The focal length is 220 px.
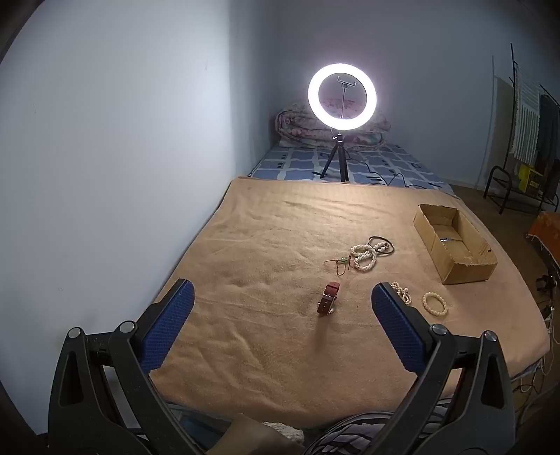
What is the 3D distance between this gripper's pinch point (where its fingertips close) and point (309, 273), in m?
0.31

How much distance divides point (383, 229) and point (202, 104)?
0.61 m

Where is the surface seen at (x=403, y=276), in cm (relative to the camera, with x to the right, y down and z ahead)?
(26.3, 11.8, 39.9)

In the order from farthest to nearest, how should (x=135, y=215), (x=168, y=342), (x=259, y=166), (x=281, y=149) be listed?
(x=281, y=149), (x=259, y=166), (x=135, y=215), (x=168, y=342)

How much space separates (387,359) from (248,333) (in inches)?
9.10

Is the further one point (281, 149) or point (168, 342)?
point (281, 149)

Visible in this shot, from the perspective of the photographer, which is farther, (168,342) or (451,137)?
(451,137)

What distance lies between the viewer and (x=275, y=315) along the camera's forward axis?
13.68 inches

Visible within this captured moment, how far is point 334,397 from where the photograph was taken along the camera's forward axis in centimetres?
22.0

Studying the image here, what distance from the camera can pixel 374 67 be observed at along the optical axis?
130.0cm

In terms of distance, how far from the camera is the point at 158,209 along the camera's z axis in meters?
0.40

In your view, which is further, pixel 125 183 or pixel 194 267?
pixel 194 267

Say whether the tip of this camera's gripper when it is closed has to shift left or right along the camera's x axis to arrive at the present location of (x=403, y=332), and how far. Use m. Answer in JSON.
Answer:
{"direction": "right", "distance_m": 0.052}

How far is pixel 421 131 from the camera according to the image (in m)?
1.52

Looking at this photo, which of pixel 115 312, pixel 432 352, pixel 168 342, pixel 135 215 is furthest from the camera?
pixel 135 215

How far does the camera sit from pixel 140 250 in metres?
0.34

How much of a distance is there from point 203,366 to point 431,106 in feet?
7.28

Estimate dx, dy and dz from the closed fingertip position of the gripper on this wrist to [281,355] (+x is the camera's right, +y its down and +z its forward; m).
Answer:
(0.002, 0.170, 0.153)

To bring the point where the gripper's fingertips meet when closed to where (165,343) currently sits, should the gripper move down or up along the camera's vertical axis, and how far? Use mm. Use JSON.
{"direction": "down", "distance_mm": 18}

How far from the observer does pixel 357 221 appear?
58.2 centimetres

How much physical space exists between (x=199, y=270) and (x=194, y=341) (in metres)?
0.17

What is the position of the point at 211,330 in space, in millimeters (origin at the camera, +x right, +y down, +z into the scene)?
(-115, 184, 319)

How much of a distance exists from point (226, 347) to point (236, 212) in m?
0.41

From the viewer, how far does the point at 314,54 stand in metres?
1.32

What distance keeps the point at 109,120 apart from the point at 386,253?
0.61m

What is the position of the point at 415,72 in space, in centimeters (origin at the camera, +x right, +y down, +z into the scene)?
(115.4, -126.1, 123.8)

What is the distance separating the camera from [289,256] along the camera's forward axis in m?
0.47
